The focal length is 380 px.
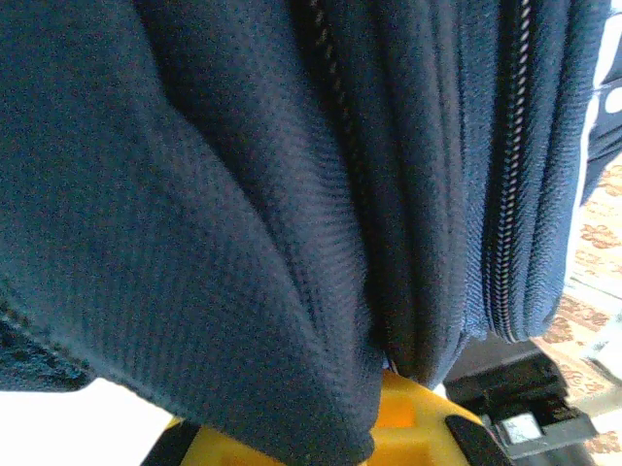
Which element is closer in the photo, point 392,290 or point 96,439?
point 392,290

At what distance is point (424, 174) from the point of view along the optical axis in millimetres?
64

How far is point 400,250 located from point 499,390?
188 millimetres

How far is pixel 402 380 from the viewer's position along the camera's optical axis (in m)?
0.08

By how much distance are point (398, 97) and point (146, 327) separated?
0.05m

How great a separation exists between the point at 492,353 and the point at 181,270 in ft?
0.70

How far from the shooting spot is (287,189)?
0.05m

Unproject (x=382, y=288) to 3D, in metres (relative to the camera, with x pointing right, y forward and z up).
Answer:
(0.014, 0.076, -0.011)

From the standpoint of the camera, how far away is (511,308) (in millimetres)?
108

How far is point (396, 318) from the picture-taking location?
78 millimetres

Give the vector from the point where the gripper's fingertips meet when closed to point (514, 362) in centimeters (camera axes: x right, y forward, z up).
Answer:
(11.2, 12.0, -3.9)

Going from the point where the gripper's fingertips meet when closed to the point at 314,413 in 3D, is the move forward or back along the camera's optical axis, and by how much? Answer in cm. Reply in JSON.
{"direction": "back", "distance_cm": 4.0}

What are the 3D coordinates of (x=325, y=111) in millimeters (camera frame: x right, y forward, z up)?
(2, 62, 20)

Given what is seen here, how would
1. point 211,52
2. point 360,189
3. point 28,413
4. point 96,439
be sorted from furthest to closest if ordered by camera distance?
point 96,439
point 28,413
point 360,189
point 211,52

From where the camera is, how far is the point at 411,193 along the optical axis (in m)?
0.07

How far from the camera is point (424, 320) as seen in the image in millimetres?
76

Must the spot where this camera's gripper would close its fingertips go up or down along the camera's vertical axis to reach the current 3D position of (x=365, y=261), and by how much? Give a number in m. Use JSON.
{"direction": "up", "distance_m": 0.029}

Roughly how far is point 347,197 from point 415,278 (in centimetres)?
2.1

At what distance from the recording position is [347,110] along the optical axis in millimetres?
62

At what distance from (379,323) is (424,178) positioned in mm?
33

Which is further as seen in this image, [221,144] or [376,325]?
[376,325]

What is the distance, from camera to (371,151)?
0.211ft

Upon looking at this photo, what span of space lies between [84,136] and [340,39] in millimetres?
38

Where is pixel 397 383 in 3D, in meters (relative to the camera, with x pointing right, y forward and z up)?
(0.016, 0.074, -0.030)

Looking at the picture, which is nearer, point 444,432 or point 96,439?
point 444,432

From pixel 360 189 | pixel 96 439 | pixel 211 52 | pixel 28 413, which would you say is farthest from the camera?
pixel 96 439

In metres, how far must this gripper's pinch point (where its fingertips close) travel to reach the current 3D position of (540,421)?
0.16
